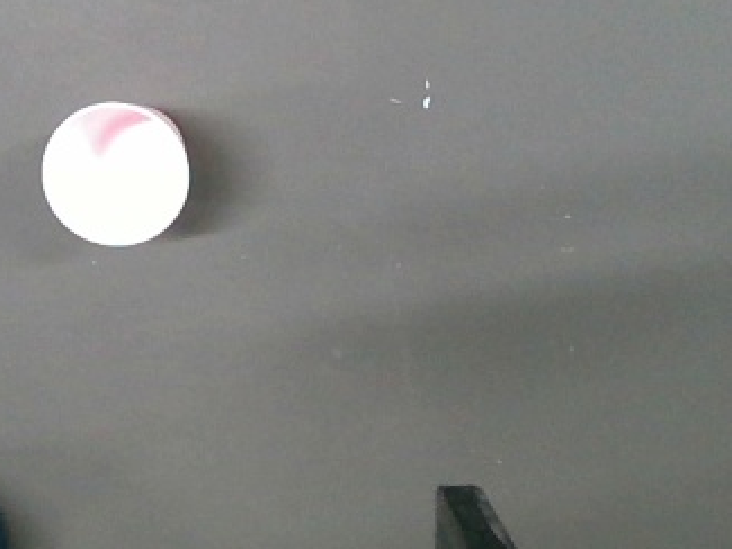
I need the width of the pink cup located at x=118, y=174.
Approximately 3.0 in.
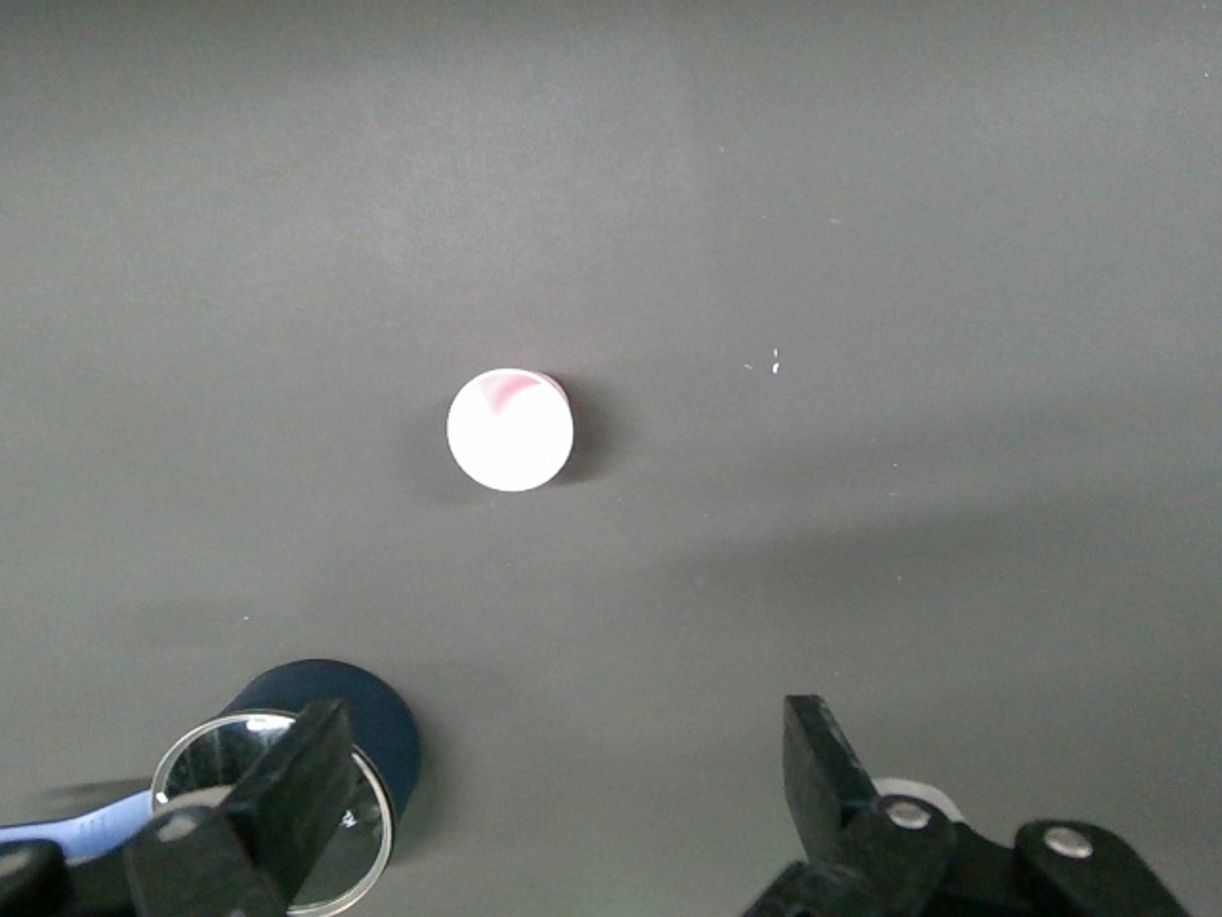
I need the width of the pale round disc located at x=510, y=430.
Approximately 3.0 in.
